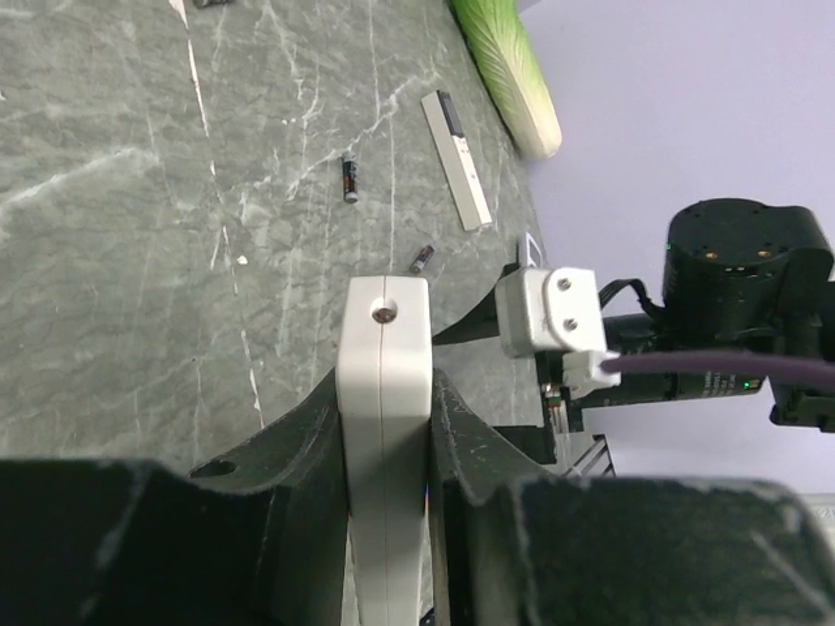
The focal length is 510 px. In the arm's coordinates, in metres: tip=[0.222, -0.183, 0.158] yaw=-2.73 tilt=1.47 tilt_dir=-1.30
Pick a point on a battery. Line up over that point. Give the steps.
Battery: pixel (419, 264)
Where the gripper would land: (130, 446)
Gap right in the image ≈ 0.194 m
Gap up in the image ≈ 0.205 m
Image right, in the arm's axes = (cos(yaw), sin(yaw)) = (cos(-2.73), sin(-2.73)) = (-0.916, -0.400)
Image up, in the arm's axes = (-sin(yaw), cos(yaw)) = (0.400, -0.916)
Move = gap right × image right + gap up × image up = 0.194 × (-0.916, -0.400) + 0.205 × (0.400, -0.916) = (-0.096, -0.265) m
New position = tip + move = (0.222, -0.183) + (-0.096, -0.265) = (0.126, -0.448) m
Distance to move = √((-0.096)² + (-0.265)²) = 0.282 m
Lined up before the move (within 0.02 m)? 0.282 ≥ 0.02, so no
